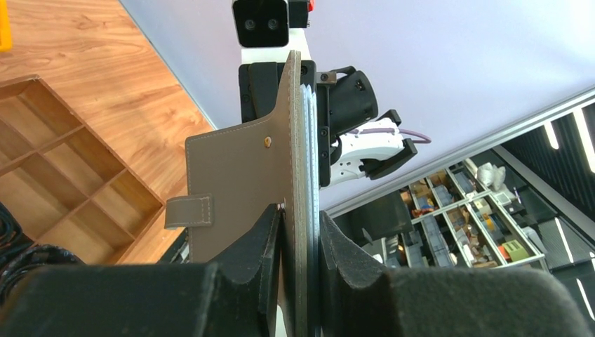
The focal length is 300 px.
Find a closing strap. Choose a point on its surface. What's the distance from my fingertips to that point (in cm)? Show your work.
Where the fingertips would meet: at (301, 209), depth ≈ 14.9 cm
Closing strap: at (189, 208), depth ≈ 19.0 cm
Ahead = object depth - fingertip depth = 19.0 - 14.9 = 4.1 cm
Right of the fingertips ≈ -7.1 cm
Down from the fingertips ≈ 0.5 cm
Distance = √(ahead² + right² + down²) = √(4.1² + (-7.1)² + 0.5²) = 8.2 cm
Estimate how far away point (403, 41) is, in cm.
75.9
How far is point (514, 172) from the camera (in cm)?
479.8
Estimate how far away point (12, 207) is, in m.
0.361
